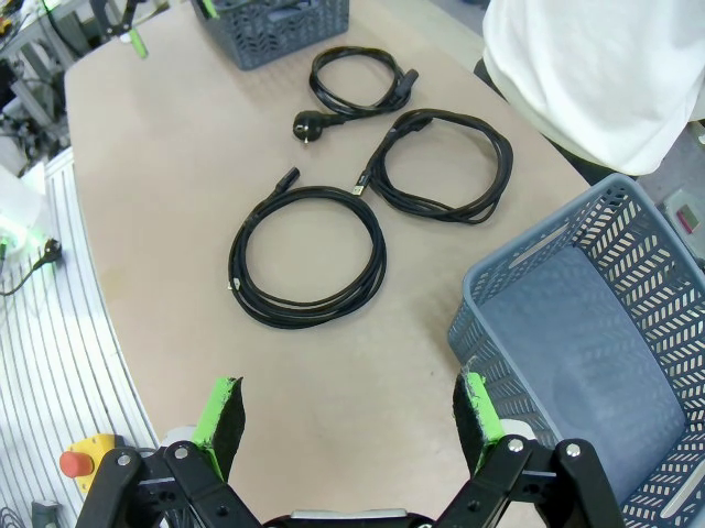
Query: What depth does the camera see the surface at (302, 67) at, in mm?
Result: It's about 558 mm away.
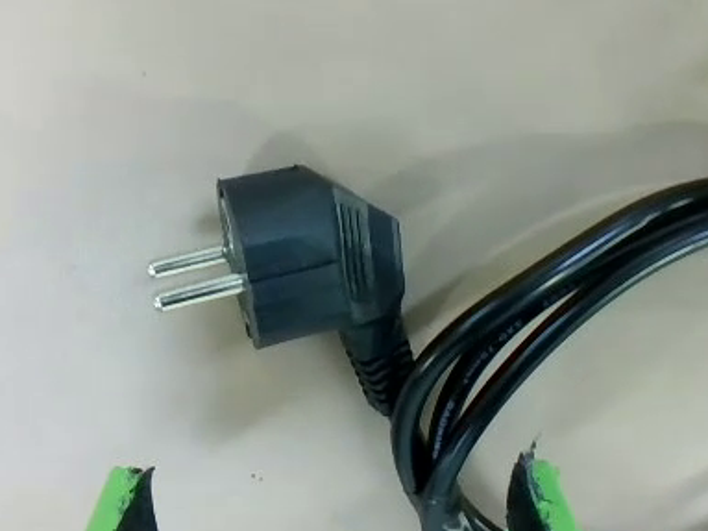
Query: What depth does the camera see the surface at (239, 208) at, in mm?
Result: It's about 131 mm away.
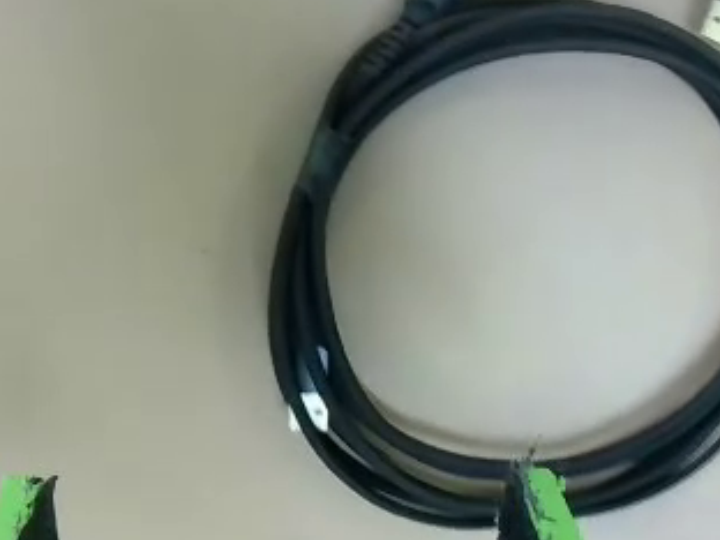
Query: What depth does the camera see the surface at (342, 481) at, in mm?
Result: It's about 256 mm away.
